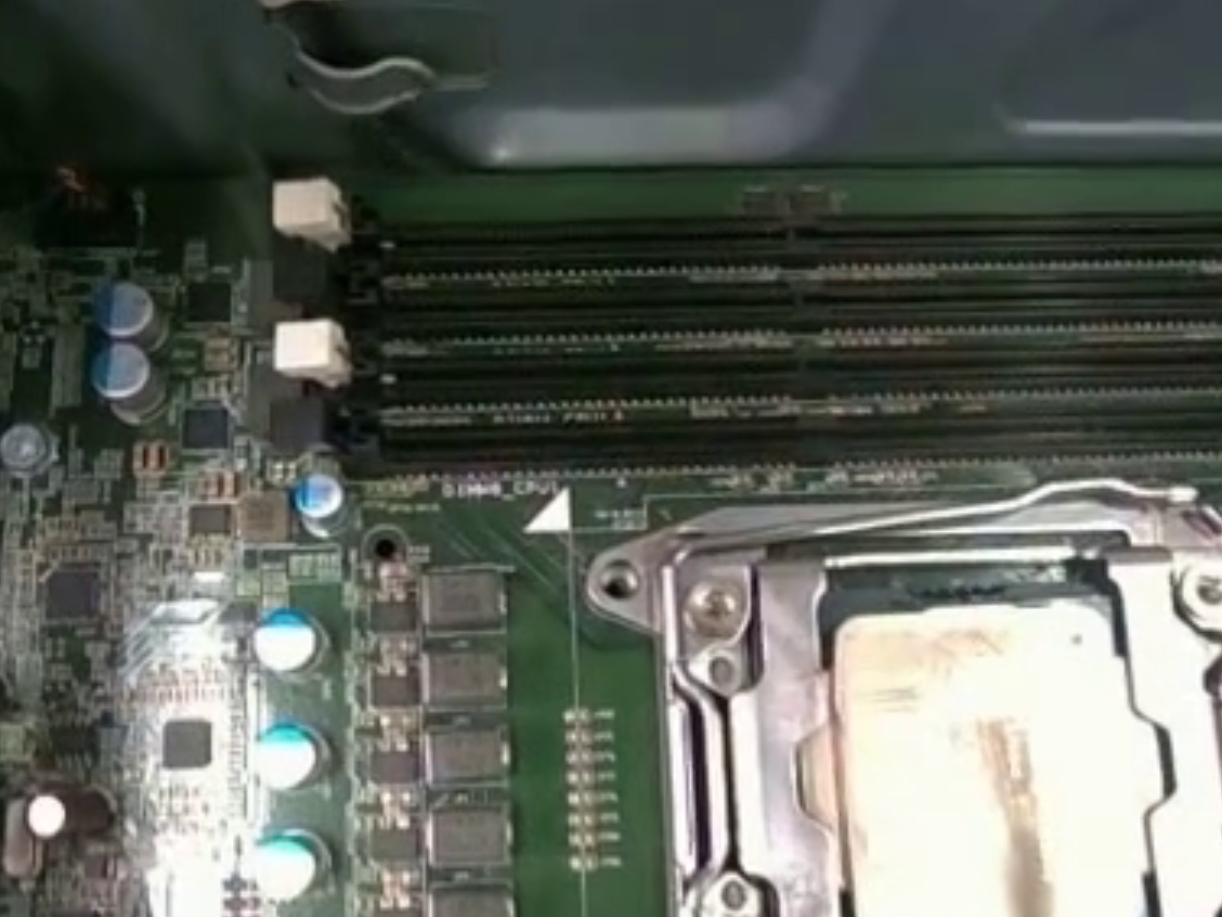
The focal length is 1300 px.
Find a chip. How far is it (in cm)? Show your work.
Pixel: (463, 599)
Edges: (424, 599), (505, 599)
Size in the image = 505 - 424 = 81 px
Physical size ≈ 1.1 cm
Depth = focal length · physical size / size in the image = 1300 · 1.1 / 81 = 17.7 cm
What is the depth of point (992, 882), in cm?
16.7
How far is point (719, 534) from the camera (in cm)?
18.0
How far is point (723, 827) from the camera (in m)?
0.169
